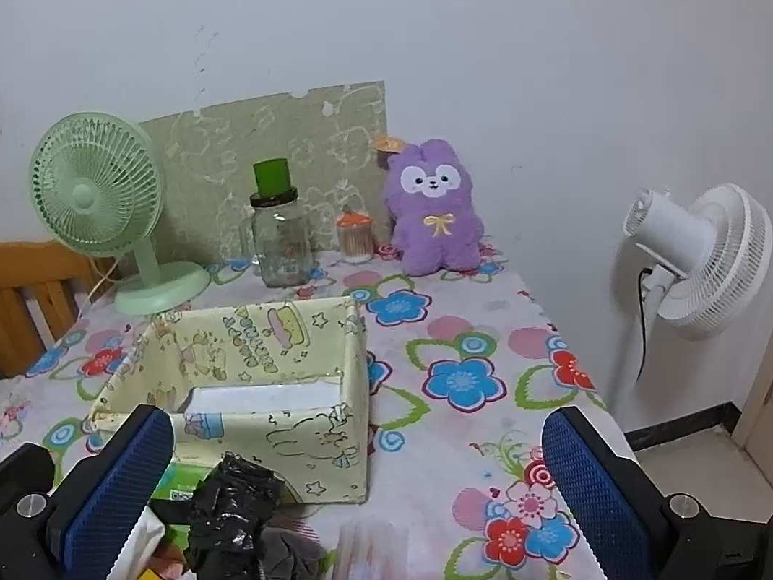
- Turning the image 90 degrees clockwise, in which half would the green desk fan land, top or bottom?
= top
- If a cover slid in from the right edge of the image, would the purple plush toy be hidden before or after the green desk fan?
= before
